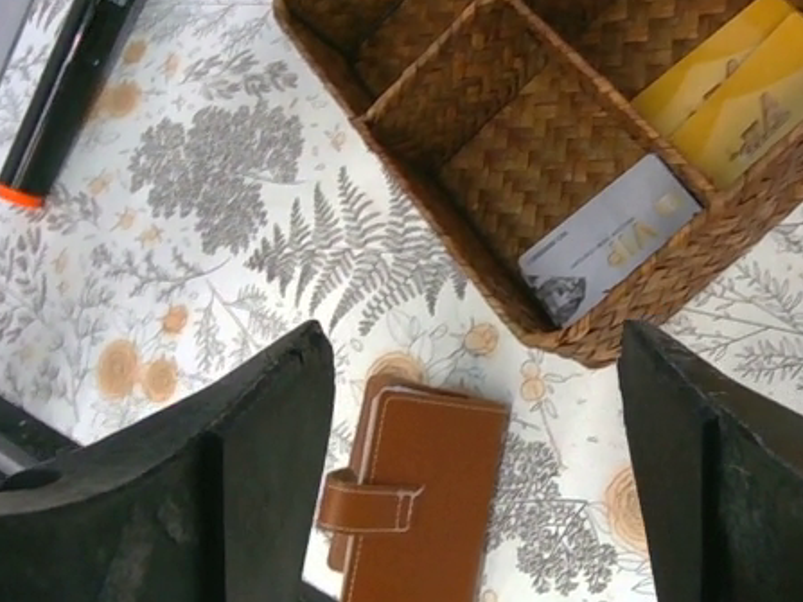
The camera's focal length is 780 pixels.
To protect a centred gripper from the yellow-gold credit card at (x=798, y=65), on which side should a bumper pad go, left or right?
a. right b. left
a
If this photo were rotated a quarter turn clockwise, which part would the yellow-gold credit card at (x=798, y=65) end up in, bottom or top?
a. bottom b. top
a
